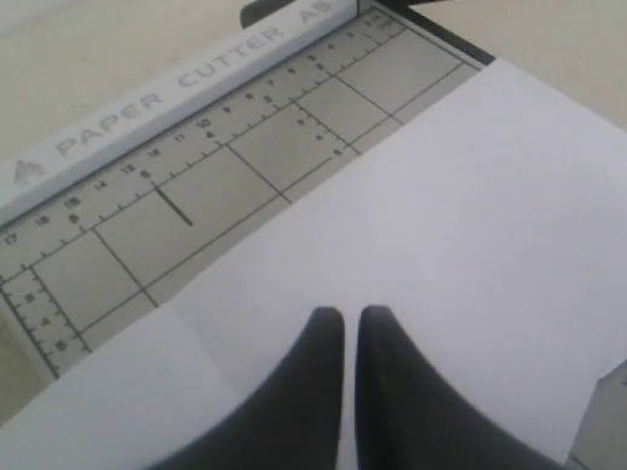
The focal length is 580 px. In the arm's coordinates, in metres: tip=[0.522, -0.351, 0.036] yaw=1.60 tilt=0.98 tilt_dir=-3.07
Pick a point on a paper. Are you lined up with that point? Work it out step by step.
Paper: at (531, 240)
Spot straight below the gripper: (351, 402)
Gap right in the image ≈ 0.053 m
Gap up in the image ≈ 0.047 m
Image right, in the arm's axes = (cos(yaw), sin(yaw)) = (cos(1.60), sin(1.60)) = (-0.029, 1.000)
Image up, in the arm's axes = (-sin(yaw), cos(yaw)) = (-1.000, -0.029)
Move = gap right × image right + gap up × image up = 0.053 × (-0.029, 1.000) + 0.047 × (-1.000, -0.029) = (-0.049, 0.052) m
Target = tip + move = (0.522, -0.351) + (-0.049, 0.052) = (0.473, -0.299) m
Length of the move = √((-0.049)² + 0.052²) = 0.071 m
Lined up (within 0.02 m)? 0.071 ≥ 0.02, so no
